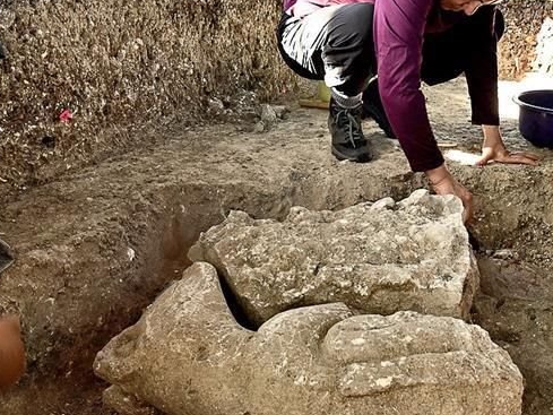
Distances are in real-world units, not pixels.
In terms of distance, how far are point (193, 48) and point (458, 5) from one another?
4.82 feet

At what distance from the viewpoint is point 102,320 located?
1591 mm

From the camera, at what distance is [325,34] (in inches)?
83.4

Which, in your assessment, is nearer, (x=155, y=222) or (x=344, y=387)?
(x=344, y=387)

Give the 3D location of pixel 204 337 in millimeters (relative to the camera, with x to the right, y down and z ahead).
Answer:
(-145, 260, 1235)

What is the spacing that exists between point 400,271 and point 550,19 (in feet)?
15.3

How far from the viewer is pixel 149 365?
49.7 inches

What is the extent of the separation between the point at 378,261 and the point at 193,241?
753mm

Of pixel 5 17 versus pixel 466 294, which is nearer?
pixel 466 294

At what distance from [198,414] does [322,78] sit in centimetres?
152

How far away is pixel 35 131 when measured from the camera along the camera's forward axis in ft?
6.65

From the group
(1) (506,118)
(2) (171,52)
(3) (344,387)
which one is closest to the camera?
(3) (344,387)

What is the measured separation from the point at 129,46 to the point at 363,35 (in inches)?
40.0

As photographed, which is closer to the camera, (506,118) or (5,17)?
(5,17)

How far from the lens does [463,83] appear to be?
4.70 meters

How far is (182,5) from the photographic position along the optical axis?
2844mm

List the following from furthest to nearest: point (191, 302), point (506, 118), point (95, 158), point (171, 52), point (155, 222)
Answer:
point (506, 118), point (171, 52), point (95, 158), point (155, 222), point (191, 302)

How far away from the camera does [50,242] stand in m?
1.60

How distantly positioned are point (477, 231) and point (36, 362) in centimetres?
143

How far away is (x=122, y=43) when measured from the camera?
8.04ft

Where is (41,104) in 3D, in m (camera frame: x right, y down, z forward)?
(-0.80, -0.35, 2.06)

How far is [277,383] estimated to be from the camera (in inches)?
44.0

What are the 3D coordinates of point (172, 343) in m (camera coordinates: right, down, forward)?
(-0.21, 0.27, 1.24)
